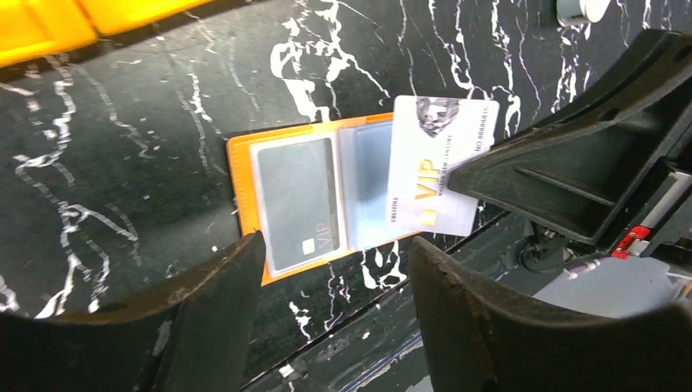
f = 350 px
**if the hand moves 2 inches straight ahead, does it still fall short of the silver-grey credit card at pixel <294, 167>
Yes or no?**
yes

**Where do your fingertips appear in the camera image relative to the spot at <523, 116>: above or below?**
In the camera image, the fingertips are below the spot at <523, 116>.

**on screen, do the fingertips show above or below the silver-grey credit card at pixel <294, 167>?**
The fingertips appear below the silver-grey credit card at pixel <294, 167> in the shot.

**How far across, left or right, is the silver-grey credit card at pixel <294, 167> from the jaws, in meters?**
Roughly 0.028 meters left.

